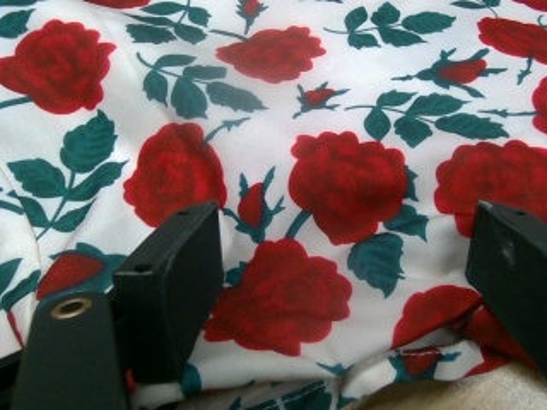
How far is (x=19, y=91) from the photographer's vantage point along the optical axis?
129 millimetres

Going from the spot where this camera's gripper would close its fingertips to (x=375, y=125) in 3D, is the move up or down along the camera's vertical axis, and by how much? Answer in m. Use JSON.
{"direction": "up", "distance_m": 0.032}

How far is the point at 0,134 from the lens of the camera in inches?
4.89

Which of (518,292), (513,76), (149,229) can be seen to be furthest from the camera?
(513,76)

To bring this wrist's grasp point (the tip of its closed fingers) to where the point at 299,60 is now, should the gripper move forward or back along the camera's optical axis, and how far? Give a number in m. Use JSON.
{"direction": "forward", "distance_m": 0.023}

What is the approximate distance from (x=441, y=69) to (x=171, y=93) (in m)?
0.093

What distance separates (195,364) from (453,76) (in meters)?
0.118

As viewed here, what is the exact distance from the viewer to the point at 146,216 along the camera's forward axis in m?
0.100

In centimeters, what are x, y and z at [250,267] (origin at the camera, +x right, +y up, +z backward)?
(-0.5, -1.5, -9.0)

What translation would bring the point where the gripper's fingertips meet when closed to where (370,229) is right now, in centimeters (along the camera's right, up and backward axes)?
(0.3, 0.1, 2.1)

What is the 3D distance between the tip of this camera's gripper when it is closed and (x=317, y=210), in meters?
0.022

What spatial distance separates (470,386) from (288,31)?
0.132m

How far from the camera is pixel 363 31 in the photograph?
13.7 centimetres

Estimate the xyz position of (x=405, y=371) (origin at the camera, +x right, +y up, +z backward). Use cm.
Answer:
(2.9, -3.6, -7.7)

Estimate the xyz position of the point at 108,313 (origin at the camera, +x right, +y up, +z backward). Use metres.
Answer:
(-0.025, -0.017, -0.059)

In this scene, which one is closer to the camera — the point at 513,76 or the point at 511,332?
the point at 511,332

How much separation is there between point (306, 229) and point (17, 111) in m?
0.104

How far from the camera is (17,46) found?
0.133m

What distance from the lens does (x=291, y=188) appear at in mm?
95

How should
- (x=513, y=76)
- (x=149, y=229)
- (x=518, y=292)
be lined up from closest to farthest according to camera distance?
(x=518, y=292)
(x=149, y=229)
(x=513, y=76)

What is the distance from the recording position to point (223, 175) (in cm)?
10.3

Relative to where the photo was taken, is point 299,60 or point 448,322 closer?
point 448,322

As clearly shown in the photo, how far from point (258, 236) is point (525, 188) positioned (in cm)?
7.1

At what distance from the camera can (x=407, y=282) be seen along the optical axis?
0.084 meters

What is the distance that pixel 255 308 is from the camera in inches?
3.33

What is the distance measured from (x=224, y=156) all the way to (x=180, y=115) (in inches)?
0.93

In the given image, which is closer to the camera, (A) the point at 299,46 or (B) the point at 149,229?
(B) the point at 149,229
